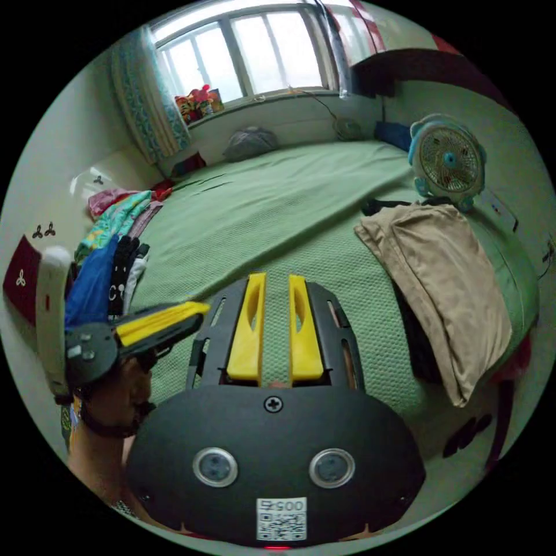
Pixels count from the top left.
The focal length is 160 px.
What's the camera's distance to the spot at pixel [171, 273]?
a) 31.3 centimeters
b) 21.4 centimeters
c) 45.7 centimeters
d) 66.8 centimeters
c
Range to the spot at pixel [359, 240]?
a) 66.6 centimeters
b) 37.0 centimeters
c) 20.6 centimeters
d) 11.5 centimeters
b
What depth would a depth sensor at the camera report for the spot at pixel [240, 156]?
a) 124.0 centimeters
b) 194.6 centimeters
c) 79.0 centimeters
a
How far does the camera sit from the spot at pixel [402, 159]?
a) 244.4 centimeters
b) 130.2 centimeters
c) 69.3 centimeters
d) 458.9 centimeters
c
What depth would a depth sensor at the camera report for the spot at pixel [211, 182]?
a) 208.9 centimeters
b) 45.8 centimeters
c) 446.2 centimeters
d) 97.8 centimeters
d
Of the spot at pixel [173, 240] and the spot at pixel [202, 262], which is a longer way from the camera?
a) the spot at pixel [173, 240]
b) the spot at pixel [202, 262]
a
